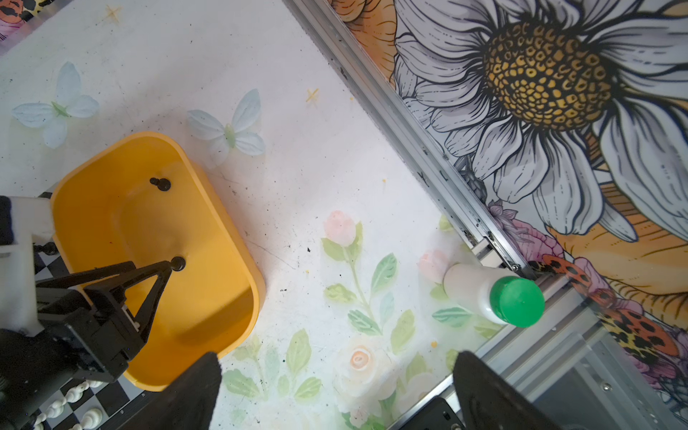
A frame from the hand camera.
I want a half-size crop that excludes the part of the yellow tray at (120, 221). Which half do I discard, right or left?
left
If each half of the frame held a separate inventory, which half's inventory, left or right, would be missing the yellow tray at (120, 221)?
right
